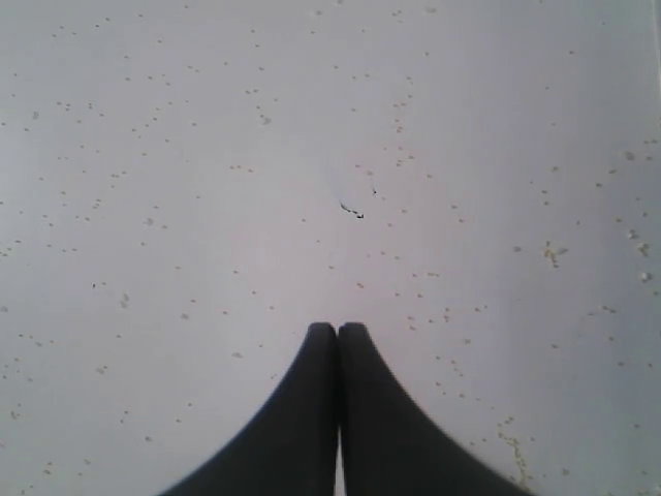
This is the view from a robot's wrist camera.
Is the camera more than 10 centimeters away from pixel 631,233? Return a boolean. true
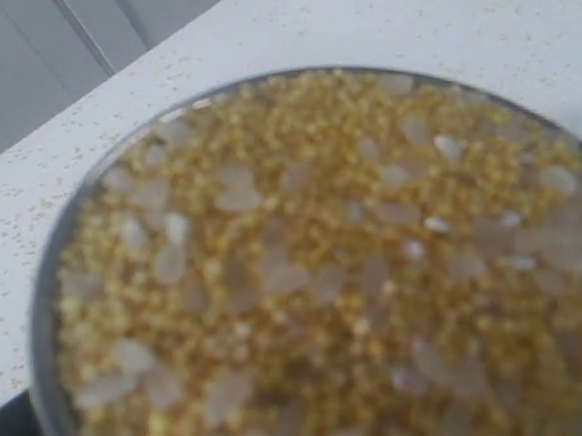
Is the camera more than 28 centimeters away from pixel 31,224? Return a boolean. true
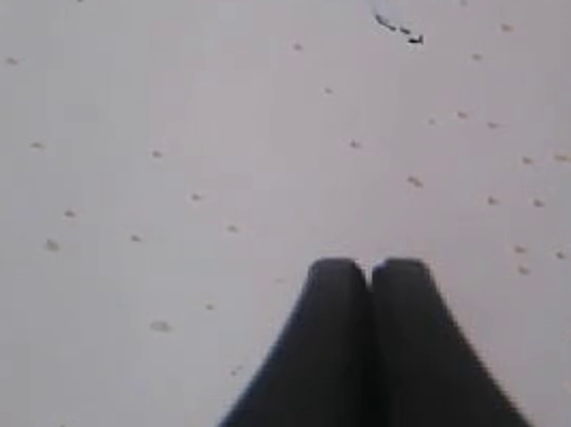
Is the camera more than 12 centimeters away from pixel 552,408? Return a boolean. true
